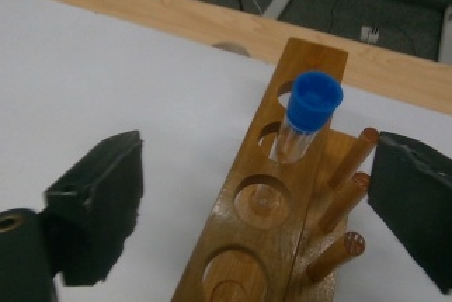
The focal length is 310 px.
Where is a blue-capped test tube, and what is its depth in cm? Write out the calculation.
Position in the image: (316, 94)
Endpoints: (287, 106), (319, 129)
Apparent size = √((319 − 287)² + (129 − 106)²) = 39 px
Real size ≈ 1.3 cm
Distance = focal length × real size ÷ apparent size = 310 × 1.3 ÷ 39 = 10.3 cm
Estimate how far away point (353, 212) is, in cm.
20.4
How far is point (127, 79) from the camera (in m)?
0.278
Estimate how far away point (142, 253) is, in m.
0.189
